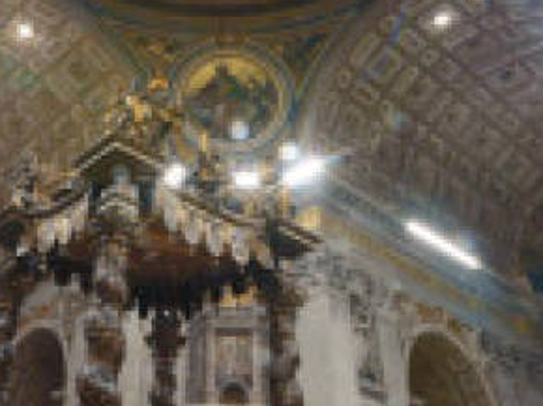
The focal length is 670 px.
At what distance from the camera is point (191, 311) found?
8.23m

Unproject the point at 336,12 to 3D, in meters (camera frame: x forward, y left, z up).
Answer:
(14.33, -1.36, 4.08)

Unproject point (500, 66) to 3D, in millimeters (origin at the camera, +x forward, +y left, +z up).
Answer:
(15499, -4988, 3057)

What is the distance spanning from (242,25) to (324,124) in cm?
284

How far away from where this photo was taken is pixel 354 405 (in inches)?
473

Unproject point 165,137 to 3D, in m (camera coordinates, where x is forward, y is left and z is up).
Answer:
(7.85, 1.26, 0.78)

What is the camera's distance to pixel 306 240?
24.7 feet

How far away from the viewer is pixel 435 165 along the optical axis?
55.7 feet

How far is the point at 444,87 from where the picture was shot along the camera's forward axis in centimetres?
1581

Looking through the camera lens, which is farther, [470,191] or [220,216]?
[470,191]

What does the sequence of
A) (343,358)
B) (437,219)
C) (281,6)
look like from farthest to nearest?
(437,219), (281,6), (343,358)

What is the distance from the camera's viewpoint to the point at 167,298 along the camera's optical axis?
8.07 meters

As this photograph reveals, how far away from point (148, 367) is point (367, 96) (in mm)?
7591

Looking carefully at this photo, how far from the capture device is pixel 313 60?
1446 cm

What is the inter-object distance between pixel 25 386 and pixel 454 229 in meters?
10.8

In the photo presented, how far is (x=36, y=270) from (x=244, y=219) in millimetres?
2270

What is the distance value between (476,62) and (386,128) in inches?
93.1

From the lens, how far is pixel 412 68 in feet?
50.2

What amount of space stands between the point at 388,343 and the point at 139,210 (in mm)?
8413

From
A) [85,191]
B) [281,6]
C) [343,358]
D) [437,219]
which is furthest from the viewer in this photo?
[437,219]

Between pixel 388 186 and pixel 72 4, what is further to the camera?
pixel 388 186

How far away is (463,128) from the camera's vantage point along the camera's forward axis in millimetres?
16750
